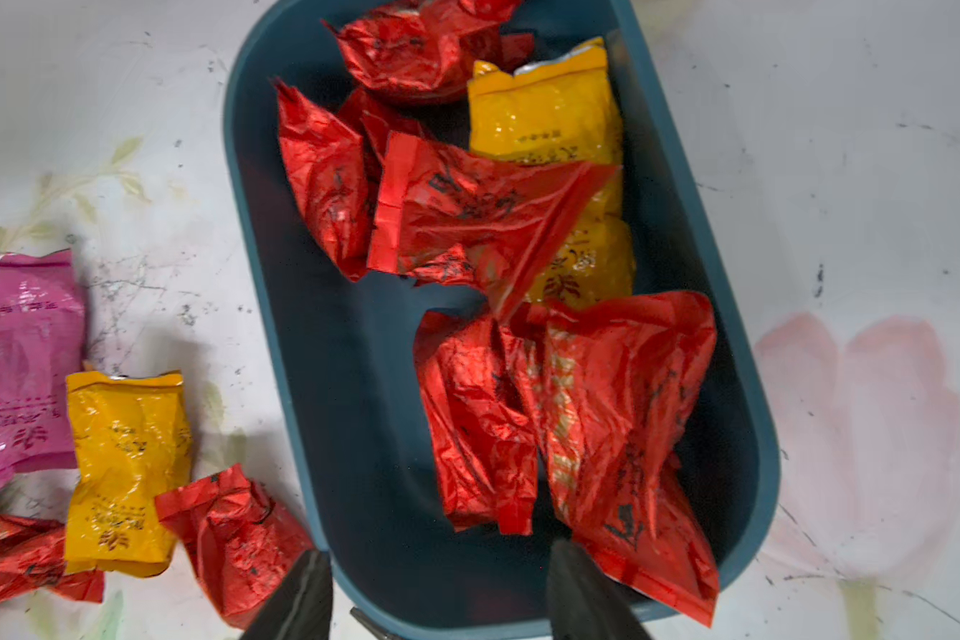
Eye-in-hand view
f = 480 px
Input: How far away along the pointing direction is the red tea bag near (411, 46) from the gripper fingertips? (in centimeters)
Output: 16.3 centimeters forward.
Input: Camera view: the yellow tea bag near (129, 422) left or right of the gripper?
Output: I'd say left.
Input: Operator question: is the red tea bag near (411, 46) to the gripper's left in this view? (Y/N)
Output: Y
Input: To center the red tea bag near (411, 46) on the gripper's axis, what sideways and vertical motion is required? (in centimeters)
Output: The gripper should go 1.2 centimeters left and 8.6 centimeters up.
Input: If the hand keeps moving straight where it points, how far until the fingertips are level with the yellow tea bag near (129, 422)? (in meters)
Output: Close to 0.140 meters.
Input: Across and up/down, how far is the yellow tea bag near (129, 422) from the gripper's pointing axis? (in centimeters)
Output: Move 16.6 centimeters left and 8.4 centimeters down.
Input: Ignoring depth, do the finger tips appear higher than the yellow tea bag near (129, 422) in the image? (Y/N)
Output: N.
